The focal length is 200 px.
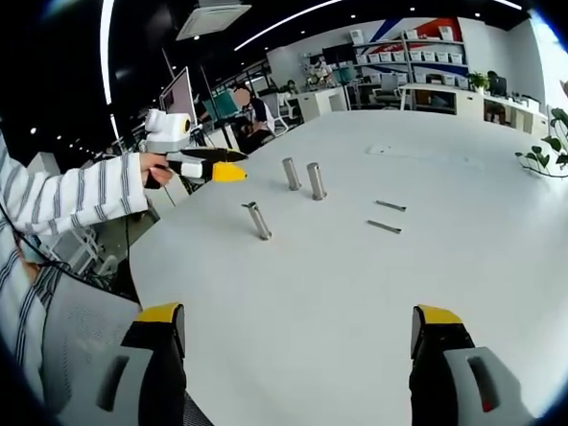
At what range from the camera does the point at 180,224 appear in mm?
460

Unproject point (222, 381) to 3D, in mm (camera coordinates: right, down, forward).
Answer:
(-65, 172, 148)

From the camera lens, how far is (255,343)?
0.593ft

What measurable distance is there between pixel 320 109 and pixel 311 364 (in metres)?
3.770

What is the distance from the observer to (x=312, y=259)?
0.254 m

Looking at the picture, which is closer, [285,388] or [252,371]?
[285,388]

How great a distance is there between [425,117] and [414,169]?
0.531 m

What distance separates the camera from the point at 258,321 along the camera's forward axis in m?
0.202

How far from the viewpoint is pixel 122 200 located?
0.246m

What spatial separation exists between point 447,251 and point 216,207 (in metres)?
0.459

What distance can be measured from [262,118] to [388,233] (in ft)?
7.941

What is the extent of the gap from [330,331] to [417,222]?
0.192 meters

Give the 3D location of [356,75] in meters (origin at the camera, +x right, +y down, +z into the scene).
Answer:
(1.968, -3.826, 4.420)

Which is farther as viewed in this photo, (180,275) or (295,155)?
(295,155)

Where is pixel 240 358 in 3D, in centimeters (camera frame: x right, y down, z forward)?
(-4.6, 15.1, 16.9)

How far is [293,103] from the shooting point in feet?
11.538

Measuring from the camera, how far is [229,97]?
1669 millimetres

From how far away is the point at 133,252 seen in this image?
42.9cm

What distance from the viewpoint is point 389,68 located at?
3.694 meters

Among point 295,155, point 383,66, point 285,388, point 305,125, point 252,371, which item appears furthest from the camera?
point 383,66

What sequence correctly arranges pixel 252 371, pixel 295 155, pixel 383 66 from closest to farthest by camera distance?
1. pixel 252 371
2. pixel 295 155
3. pixel 383 66

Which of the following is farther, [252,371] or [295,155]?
[295,155]

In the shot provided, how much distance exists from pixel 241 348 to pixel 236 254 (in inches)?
6.01
